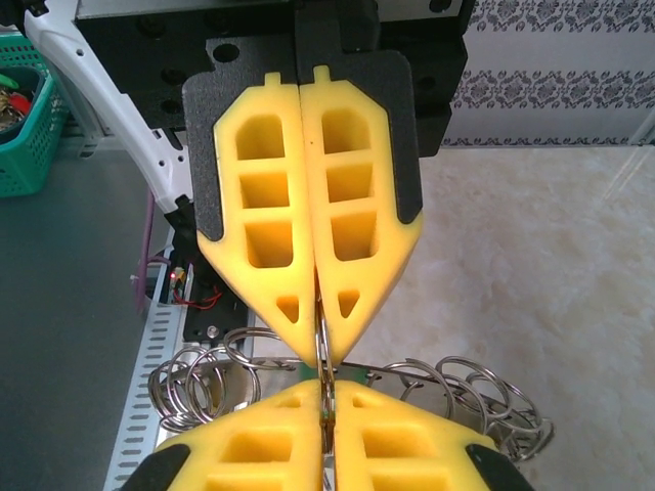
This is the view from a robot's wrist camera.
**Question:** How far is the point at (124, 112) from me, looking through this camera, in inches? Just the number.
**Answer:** 14.2

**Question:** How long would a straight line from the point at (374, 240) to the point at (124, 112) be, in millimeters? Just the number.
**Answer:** 353

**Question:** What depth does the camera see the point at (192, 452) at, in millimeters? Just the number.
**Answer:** 62

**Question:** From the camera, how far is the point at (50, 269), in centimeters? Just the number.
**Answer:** 51.9

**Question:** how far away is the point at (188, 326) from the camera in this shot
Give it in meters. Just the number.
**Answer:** 0.469

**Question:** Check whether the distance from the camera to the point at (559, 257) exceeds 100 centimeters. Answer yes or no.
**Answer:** No.

